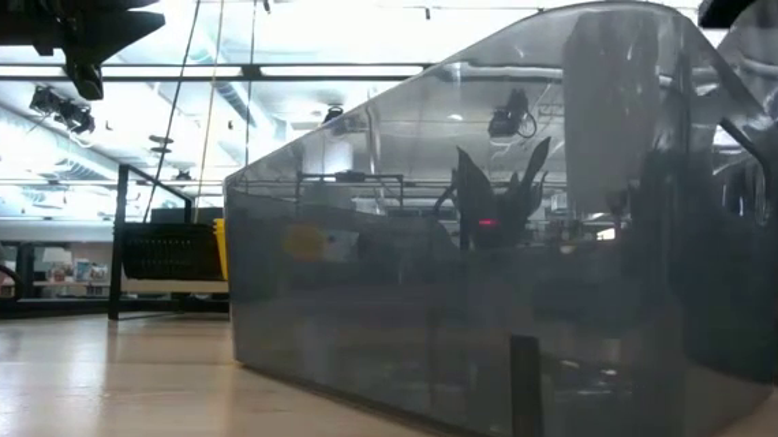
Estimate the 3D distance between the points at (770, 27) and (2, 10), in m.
0.521
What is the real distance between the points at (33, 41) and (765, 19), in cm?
51.5
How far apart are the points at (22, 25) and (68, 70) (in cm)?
6.7
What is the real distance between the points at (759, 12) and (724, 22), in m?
0.015
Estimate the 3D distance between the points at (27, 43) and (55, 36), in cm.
2.5
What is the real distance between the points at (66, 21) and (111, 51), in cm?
3.8
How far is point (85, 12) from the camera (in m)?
0.363
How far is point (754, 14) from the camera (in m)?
0.236
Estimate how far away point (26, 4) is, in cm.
34.9
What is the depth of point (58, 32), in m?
0.383
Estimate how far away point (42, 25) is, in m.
0.388
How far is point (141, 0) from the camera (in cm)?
38.2
